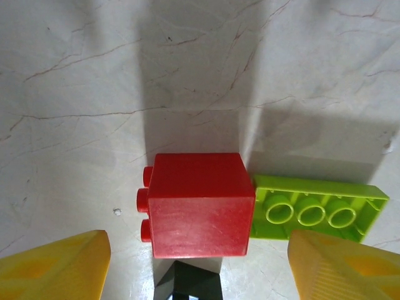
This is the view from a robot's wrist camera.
How far ahead, along the approach direction, is the lime-green studded brick seen at column 318, row 209 from the gripper fingers? No need to be exact. Tell me briefly.
=> 1in ahead.
Does the extended centerline of the gripper come within 1in of the lime-green studded brick seen at column 318, row 209?
=> No.
tell me up or down in the wrist image to point at the red square plastic brick seen at column 200, row 212
Answer in a sentence.
=> The answer is up.
